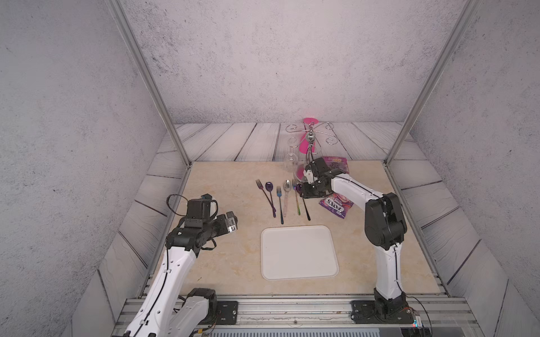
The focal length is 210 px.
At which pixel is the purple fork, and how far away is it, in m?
(258, 183), 1.129 m
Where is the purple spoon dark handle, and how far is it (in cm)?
(269, 186), 110.9 cm
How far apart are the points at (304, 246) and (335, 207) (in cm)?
24.6
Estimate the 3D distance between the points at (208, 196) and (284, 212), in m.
0.41
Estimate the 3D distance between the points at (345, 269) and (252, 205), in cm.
49.6
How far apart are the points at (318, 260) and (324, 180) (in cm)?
34.7
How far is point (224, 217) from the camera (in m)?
0.70
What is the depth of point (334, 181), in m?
0.71
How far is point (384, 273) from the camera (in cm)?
61.5
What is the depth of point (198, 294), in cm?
65.0
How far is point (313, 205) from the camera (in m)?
1.04
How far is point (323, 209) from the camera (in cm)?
103.4
